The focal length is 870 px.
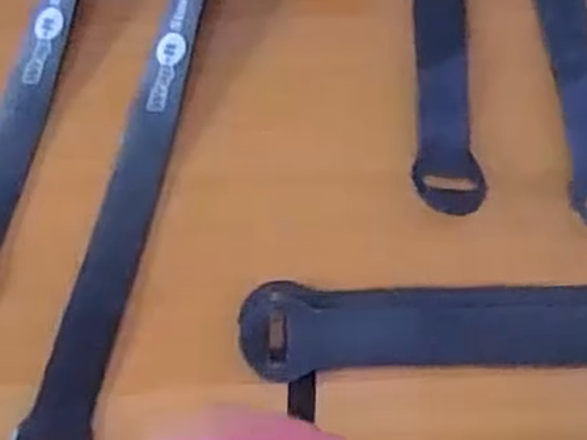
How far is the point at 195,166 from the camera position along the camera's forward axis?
334 millimetres

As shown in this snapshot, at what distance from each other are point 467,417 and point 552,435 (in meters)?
0.03

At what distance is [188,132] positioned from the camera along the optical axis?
13.17 inches

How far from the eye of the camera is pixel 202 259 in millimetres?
328

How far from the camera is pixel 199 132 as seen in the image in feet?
1.10

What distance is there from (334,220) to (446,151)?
4.8 cm

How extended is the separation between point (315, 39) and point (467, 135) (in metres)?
0.07

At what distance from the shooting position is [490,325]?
30.0cm

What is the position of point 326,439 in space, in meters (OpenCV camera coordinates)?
(0.010, 0.061, 0.255)

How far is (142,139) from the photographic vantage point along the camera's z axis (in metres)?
0.33

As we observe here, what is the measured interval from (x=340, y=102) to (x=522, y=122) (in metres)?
0.07

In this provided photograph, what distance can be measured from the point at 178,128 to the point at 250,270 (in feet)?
0.20

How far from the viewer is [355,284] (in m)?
0.31

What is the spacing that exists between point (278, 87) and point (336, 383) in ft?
0.37

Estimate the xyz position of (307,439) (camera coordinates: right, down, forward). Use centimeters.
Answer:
(0.5, 6.1, 25.3)

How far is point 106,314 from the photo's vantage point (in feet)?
1.06

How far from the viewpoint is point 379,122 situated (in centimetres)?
32.4

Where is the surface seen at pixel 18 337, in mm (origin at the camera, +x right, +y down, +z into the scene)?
(-95, 40, 330)
